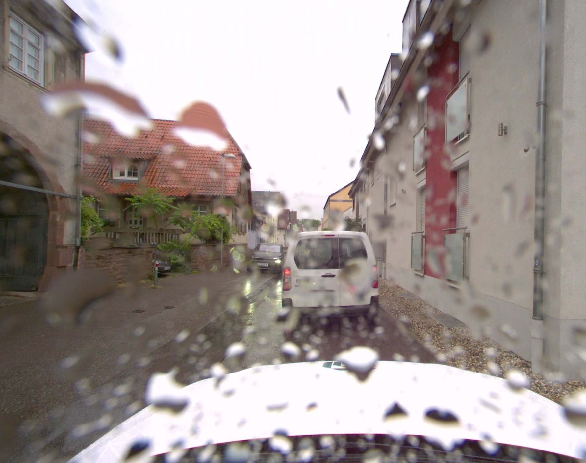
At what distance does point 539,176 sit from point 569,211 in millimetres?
518

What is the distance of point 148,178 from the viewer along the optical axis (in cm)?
2081

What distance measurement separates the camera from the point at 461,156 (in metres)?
5.88

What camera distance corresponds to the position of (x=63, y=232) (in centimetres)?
962

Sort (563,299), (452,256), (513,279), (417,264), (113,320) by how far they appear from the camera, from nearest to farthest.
(563,299)
(513,279)
(452,256)
(113,320)
(417,264)

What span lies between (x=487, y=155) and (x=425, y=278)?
3940 millimetres

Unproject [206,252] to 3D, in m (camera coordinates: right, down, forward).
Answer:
(-4.24, 1.11, 17.41)

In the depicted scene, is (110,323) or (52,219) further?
(52,219)

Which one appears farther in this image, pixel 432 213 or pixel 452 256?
pixel 432 213

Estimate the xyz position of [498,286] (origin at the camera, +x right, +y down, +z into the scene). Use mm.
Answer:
(3170, 837, 4422)

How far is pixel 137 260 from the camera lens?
1240cm

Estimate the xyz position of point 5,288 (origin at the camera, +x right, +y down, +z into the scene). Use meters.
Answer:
(-7.11, 1.45, 9.39)

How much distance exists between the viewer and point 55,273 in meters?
9.34

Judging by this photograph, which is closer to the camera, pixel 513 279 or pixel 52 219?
pixel 513 279

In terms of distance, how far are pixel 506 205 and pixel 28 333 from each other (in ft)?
25.2

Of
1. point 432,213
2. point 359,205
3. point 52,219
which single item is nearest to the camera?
point 432,213

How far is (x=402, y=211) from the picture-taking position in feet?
34.5

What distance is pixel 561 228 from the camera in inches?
127

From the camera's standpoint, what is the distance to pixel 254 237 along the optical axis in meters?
37.6

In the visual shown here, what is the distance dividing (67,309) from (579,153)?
31.7ft

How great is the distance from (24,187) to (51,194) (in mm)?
874

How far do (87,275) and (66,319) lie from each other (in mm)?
4043

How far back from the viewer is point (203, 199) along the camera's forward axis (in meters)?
19.9
